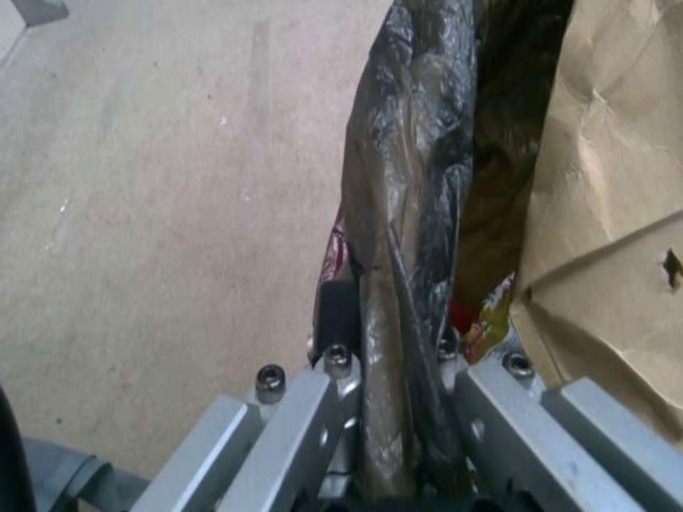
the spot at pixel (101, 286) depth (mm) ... 537
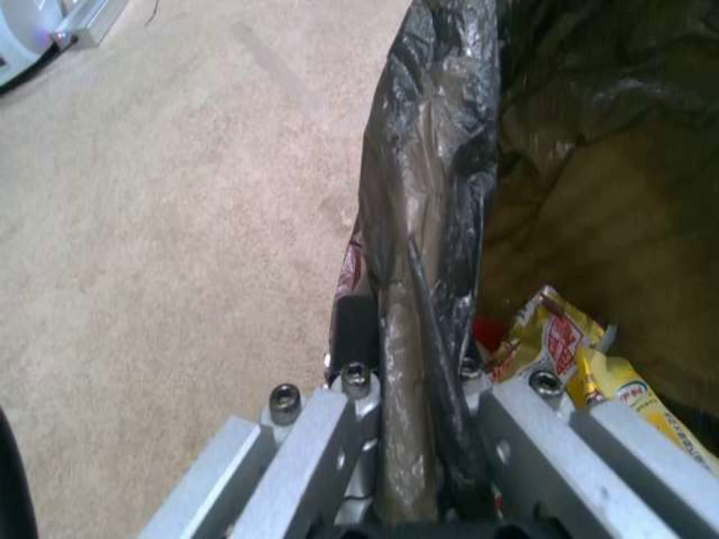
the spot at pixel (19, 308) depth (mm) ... 608
